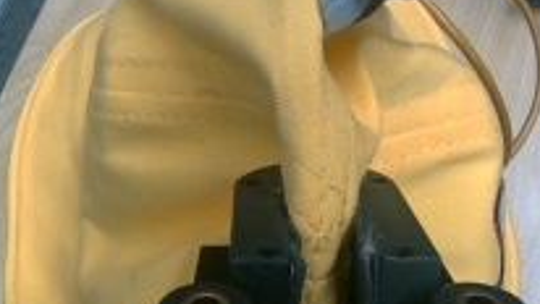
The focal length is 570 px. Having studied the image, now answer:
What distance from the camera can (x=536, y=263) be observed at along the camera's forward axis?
423mm

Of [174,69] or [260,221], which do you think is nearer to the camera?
[260,221]

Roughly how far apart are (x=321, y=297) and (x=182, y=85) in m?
0.063

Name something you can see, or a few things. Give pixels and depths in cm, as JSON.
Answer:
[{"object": "cap", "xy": [226, 145], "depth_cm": 13.5}]

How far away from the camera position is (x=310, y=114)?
91 mm

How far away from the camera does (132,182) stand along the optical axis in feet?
0.486

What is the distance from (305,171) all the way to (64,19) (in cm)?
52.7

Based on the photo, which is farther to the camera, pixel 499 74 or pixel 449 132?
pixel 499 74

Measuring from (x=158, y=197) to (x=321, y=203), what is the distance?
0.069 metres

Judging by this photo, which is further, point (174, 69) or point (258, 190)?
point (174, 69)

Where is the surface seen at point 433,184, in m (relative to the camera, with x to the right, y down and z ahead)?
(0.039, 0.008, 0.138)

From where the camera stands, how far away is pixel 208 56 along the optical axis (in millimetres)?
122

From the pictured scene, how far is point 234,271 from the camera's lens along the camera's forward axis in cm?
7.9

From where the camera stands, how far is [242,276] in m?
0.079

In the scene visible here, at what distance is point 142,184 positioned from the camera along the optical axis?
147mm

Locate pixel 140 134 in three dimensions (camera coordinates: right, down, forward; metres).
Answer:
(-0.032, -0.004, 0.141)

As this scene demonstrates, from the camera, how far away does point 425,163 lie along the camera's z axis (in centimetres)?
13.8

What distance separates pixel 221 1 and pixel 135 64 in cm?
3.8
